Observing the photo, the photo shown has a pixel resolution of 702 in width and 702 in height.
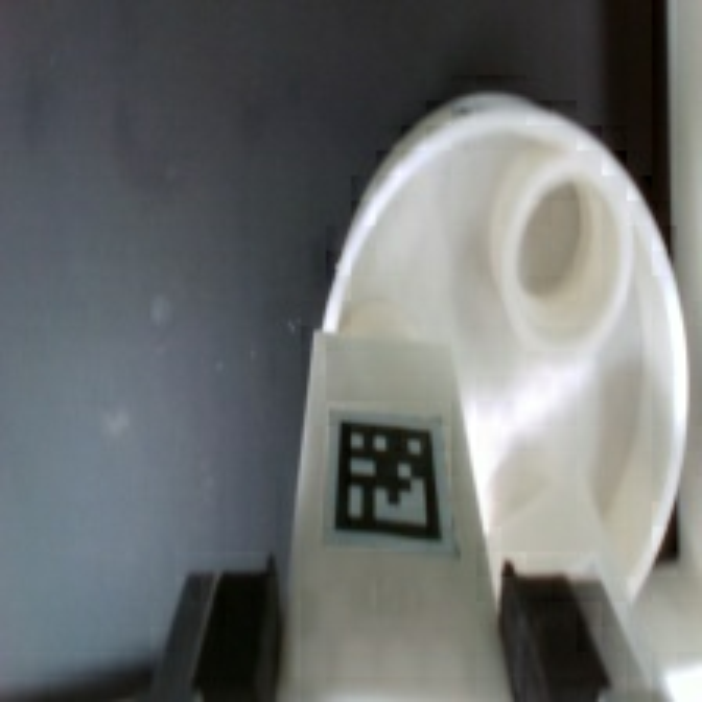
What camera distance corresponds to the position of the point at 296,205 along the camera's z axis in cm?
16.7

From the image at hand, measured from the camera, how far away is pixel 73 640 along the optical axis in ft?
0.674

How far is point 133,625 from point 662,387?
198 millimetres

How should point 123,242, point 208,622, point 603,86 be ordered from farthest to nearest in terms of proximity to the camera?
point 123,242
point 603,86
point 208,622

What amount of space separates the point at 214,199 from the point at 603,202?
0.123 metres

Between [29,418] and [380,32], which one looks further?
[29,418]

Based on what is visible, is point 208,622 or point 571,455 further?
point 571,455

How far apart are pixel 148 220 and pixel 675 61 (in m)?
0.172

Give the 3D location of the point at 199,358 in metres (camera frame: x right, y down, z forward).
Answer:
(-0.057, 0.003, 0.180)

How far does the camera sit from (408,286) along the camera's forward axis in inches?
6.42

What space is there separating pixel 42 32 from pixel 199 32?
5.4cm

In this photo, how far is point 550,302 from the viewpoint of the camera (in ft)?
0.521

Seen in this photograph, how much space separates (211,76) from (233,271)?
3.7 centimetres

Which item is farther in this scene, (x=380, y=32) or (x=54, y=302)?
(x=54, y=302)

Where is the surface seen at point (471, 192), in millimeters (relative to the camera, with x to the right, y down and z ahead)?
(36, -27, 156)

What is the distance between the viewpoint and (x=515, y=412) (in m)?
0.167

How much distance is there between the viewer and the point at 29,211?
175 millimetres

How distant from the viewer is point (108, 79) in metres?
0.165

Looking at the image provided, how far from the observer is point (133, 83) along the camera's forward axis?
165mm

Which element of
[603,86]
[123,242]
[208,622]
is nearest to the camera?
[208,622]

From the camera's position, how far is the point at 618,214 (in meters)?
0.141

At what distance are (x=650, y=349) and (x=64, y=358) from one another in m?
0.201

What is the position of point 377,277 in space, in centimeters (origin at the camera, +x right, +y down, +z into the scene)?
(0.7, -1.3, 16.2)
